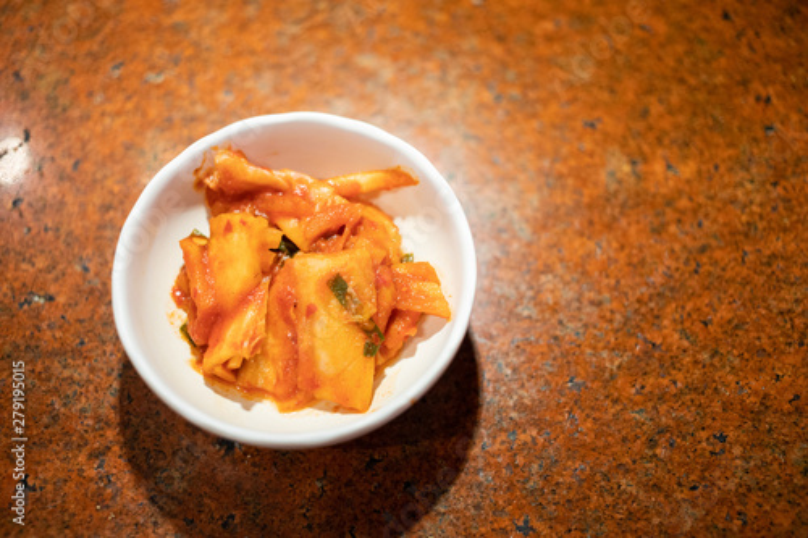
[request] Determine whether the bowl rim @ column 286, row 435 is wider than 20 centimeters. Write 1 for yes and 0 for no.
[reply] 0
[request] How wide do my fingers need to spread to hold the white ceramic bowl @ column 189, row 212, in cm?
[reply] About 11.8 centimeters.
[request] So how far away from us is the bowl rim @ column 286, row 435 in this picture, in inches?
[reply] About 10.8 inches.
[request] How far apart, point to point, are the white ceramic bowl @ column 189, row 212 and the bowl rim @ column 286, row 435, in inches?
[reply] About 3.4 inches.
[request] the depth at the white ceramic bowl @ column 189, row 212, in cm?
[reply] About 31.0 centimeters.
